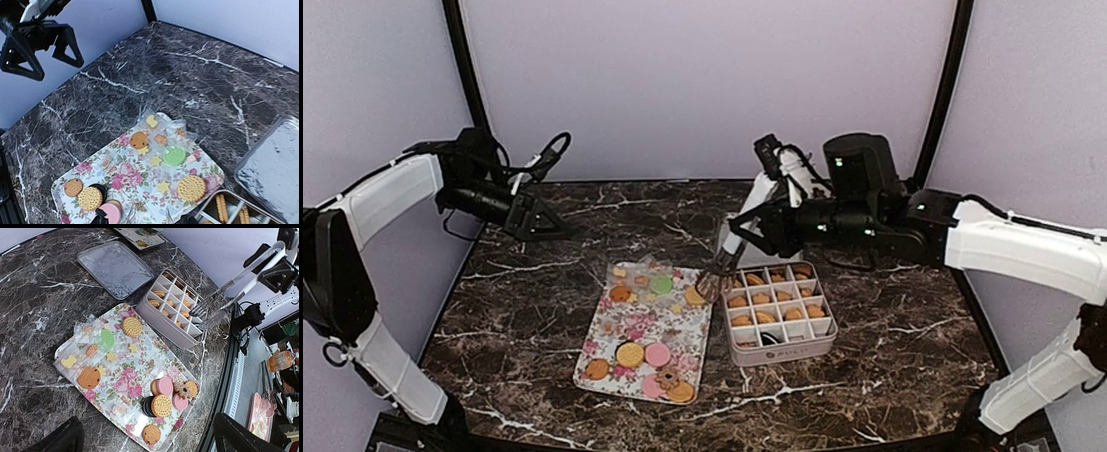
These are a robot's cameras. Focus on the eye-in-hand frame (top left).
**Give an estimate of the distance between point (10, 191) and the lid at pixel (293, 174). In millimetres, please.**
622 mm.

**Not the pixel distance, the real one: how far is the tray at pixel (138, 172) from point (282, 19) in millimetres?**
481 mm.

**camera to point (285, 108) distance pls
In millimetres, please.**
400 mm.

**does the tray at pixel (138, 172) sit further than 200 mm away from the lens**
Yes.

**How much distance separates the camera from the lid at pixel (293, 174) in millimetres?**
309 mm.

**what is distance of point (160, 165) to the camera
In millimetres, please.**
391 mm.

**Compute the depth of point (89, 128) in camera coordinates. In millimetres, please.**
509 mm.

